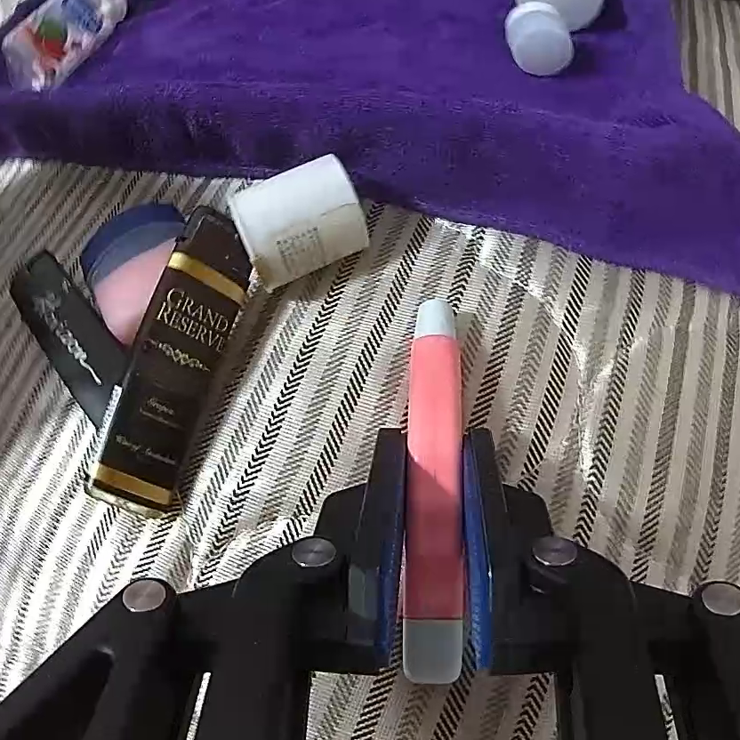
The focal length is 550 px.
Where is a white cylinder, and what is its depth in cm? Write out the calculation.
Position in the image: (297, 221)
Edge pixels: (245, 245), (356, 195)
Size in the image = sqrt((356 - 245)^2 + (245 - 195)^2) = 122 px
Actual size ≈ 3.1 cm
Distance = focal length * actual size / size in the image = 550 * 3.1 / 122 = 14.0 cm
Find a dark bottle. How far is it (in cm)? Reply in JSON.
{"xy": [198, 297], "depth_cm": 12.8}
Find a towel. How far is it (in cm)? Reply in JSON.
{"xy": [322, 20], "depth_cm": 21.8}
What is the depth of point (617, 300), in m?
0.146
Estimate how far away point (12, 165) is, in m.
0.192
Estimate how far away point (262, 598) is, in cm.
6.7
